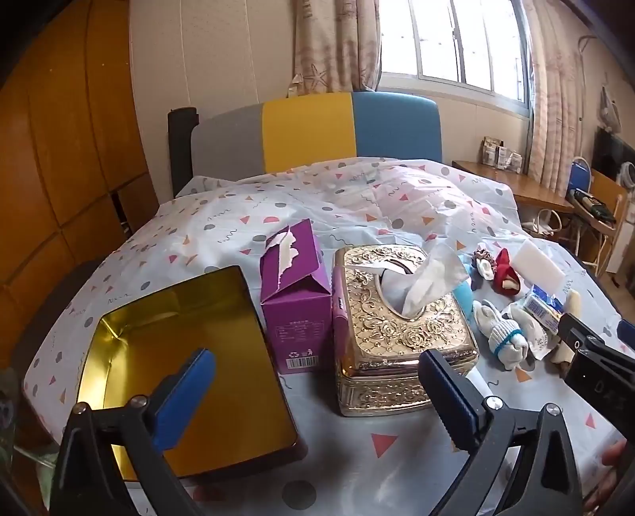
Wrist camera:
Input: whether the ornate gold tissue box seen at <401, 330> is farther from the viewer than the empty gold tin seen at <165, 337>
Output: No.
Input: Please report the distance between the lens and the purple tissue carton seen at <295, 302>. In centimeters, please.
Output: 19.6
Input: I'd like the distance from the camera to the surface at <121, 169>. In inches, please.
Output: 37.3
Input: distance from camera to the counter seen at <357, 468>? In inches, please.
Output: 6.7
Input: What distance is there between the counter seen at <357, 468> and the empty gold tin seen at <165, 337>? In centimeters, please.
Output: 31.4
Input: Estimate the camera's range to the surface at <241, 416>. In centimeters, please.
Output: 22.0
